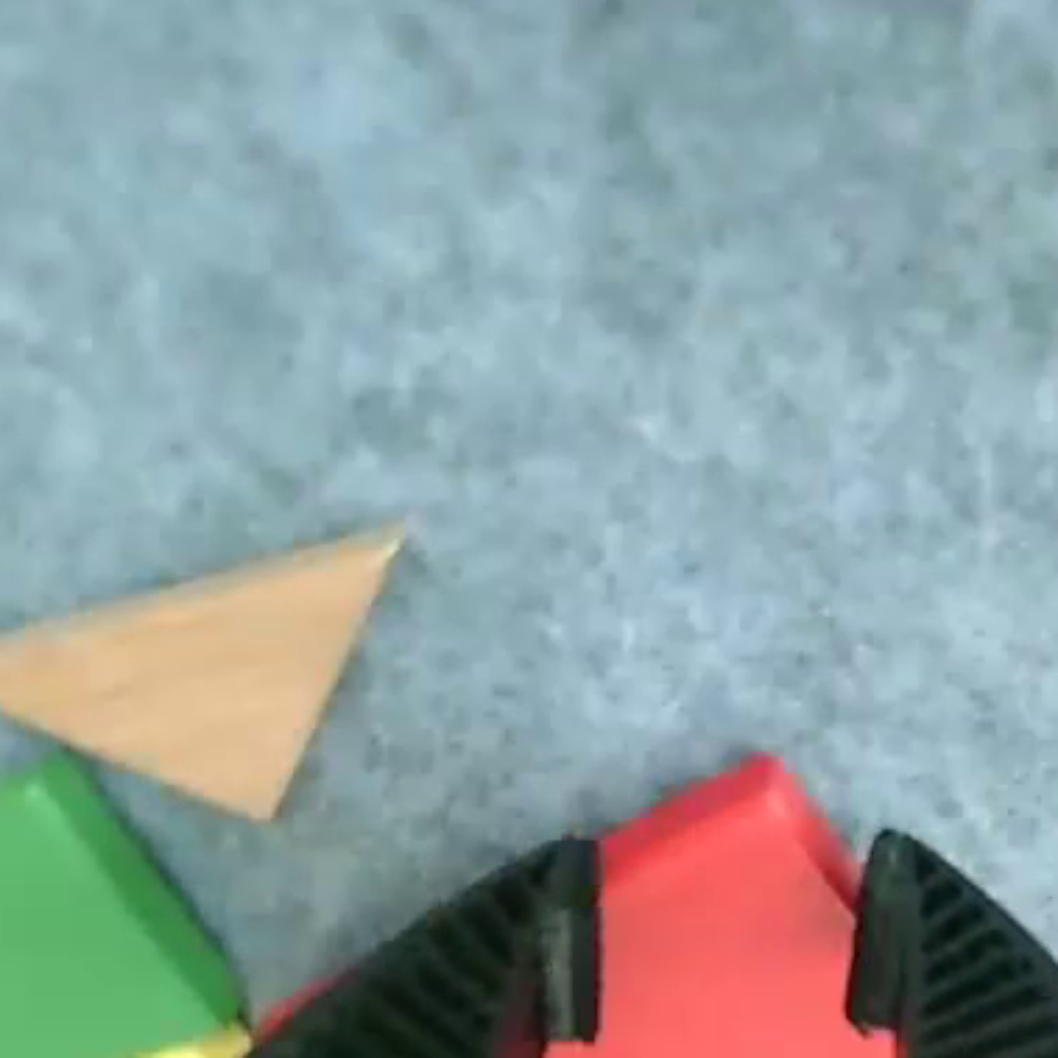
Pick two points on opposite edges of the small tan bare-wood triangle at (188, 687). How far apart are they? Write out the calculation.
True size ≈ 2.2 cm
Endpoints: (161, 589), (222, 804)
Size in the image = √((222 − 161)² + (804 − 589)²) = 223 px
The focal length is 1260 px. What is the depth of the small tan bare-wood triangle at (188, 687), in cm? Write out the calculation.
Depth = focal length × true size ÷ size in the image = 1260 × 2.2 ÷ 223 = 12.4 cm
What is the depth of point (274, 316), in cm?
11.1
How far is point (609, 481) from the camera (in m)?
0.116
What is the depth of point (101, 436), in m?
0.116
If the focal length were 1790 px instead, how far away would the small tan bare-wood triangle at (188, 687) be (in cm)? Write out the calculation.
Depth = focal length × true size ÷ size in the image = 1790 × 2.2 ÷ 223 = 17.7 cm
